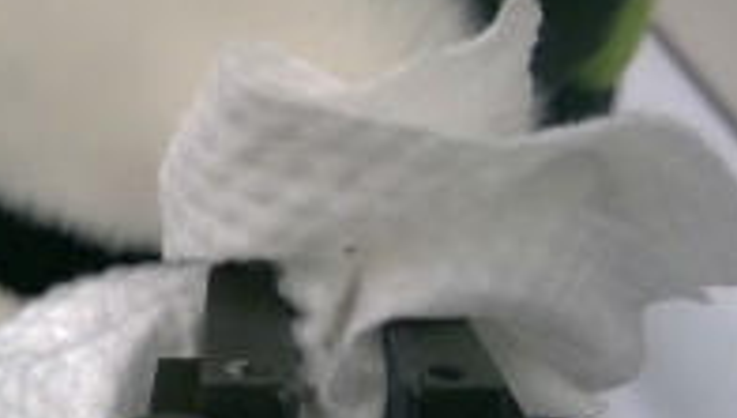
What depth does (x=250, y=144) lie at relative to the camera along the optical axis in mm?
86

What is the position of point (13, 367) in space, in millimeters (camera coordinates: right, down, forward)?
(-42, 19, 92)

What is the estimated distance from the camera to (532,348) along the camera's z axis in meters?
0.11

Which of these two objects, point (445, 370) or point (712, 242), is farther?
point (712, 242)

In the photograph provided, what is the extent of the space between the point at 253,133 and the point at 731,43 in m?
0.26

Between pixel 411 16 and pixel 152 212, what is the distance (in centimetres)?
4.2

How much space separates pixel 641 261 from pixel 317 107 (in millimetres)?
46

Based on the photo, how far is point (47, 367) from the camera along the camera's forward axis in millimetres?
91

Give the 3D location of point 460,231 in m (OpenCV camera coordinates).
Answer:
(0.010, 0.003, 0.094)

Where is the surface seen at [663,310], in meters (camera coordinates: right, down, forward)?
(0.089, 0.032, 0.268)

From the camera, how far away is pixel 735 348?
26.2cm

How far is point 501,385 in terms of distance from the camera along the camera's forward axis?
3.10 inches

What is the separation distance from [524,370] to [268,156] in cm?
4.4

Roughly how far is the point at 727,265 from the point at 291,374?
0.198 ft

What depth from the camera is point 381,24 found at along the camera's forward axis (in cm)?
8.8

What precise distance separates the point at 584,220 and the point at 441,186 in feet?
0.06

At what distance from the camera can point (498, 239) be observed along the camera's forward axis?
0.09m

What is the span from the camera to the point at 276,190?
0.09 m

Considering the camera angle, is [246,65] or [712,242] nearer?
[246,65]

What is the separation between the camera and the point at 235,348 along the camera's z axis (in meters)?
0.08
